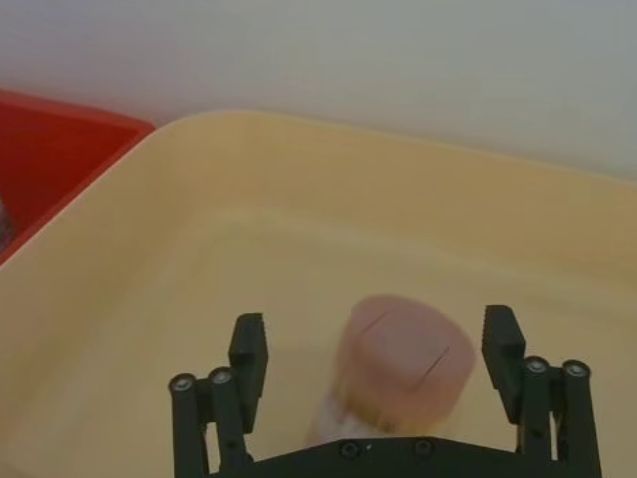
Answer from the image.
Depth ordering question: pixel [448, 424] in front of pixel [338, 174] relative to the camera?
Yep.
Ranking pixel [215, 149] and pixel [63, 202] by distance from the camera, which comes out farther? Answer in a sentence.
Measured from the camera, the farther of pixel [215, 149] and pixel [63, 202] is pixel [215, 149].
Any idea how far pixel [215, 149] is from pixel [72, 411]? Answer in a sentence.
From pixel [215, 149] to pixel [72, 411] it is 0.164m.
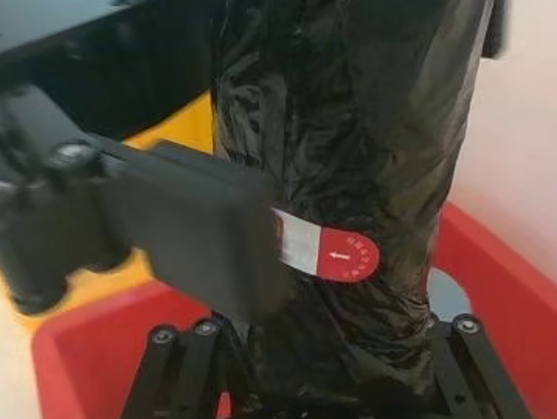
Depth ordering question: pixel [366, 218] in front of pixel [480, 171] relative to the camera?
Yep.
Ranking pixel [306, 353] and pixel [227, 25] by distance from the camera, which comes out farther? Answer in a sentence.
Measured from the camera, the farther of pixel [306, 353] and pixel [227, 25] is pixel [306, 353].
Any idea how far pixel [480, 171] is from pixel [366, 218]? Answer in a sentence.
From pixel [480, 171] to pixel [366, 218] it is 0.317m.
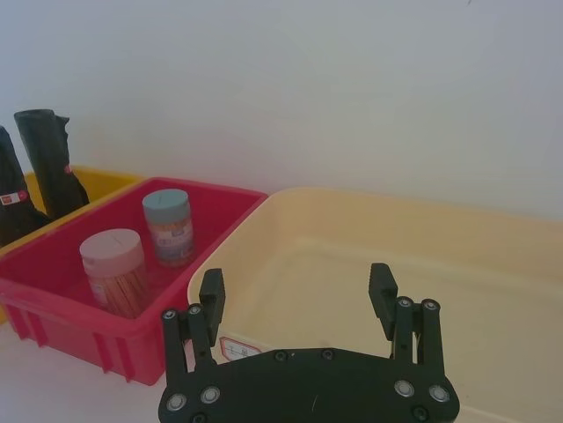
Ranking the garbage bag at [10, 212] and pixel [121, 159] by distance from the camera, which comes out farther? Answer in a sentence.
Measured from the camera, the farther of the garbage bag at [10, 212] and pixel [121, 159] is pixel [121, 159].
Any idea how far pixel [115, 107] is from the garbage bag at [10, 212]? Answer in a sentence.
From pixel [115, 107] to the garbage bag at [10, 212] it is 0.220m.
